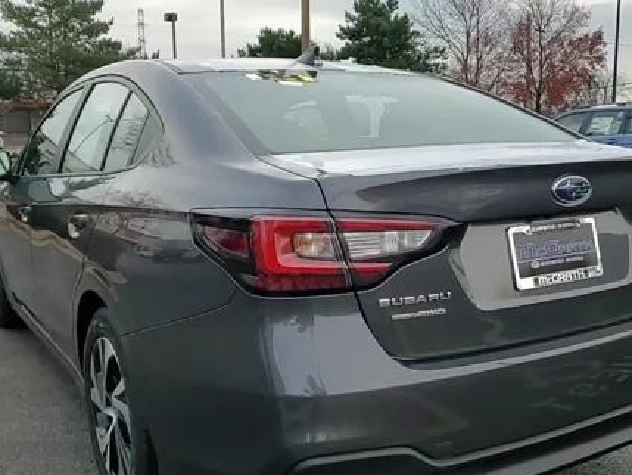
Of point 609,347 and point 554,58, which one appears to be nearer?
point 609,347

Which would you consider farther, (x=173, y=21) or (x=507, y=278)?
(x=173, y=21)

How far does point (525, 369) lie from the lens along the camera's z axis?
6.75 feet

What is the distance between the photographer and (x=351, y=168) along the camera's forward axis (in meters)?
2.08

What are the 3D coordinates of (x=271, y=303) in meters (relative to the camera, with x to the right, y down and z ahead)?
(-0.11, 0.16, 1.91)

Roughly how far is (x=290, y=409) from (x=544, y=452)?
0.76m

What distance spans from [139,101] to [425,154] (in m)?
1.17

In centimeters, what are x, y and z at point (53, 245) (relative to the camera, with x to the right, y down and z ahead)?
(-112, 3, 333)

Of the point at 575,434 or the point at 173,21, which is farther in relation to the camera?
the point at 173,21

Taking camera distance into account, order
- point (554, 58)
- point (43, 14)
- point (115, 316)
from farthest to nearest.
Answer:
1. point (43, 14)
2. point (554, 58)
3. point (115, 316)

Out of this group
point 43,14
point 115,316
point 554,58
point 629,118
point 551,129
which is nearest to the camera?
point 115,316

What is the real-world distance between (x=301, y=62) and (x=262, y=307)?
1.77 m

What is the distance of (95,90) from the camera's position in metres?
3.47

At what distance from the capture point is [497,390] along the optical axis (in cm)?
202

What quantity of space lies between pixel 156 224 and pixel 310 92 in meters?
0.95

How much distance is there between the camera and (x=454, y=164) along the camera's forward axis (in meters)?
2.13

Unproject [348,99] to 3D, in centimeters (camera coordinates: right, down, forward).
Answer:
(12, -53, 300)

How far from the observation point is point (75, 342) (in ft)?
10.1

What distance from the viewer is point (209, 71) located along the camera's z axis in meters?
2.96

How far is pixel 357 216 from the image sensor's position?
1933 millimetres

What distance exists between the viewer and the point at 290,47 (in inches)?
1534

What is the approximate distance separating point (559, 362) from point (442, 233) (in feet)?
1.63

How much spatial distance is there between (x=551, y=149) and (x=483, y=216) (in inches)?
21.9
